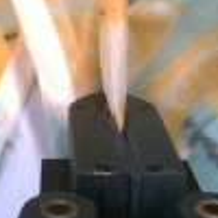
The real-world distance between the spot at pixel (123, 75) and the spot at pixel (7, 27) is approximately 4 centimetres.
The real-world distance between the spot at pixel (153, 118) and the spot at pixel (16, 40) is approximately 4 centimetres.
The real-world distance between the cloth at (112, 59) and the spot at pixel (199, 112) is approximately 4 centimetres.
